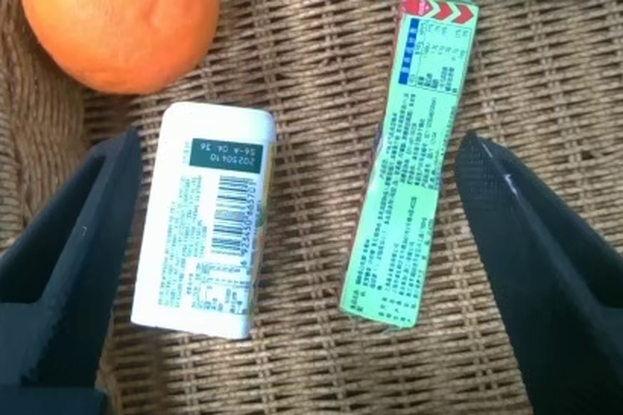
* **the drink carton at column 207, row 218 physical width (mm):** 40
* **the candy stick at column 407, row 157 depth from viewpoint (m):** 0.188
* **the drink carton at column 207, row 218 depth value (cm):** 17.0
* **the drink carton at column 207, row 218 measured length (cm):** 7.8
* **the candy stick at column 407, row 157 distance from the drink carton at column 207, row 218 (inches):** 3.1
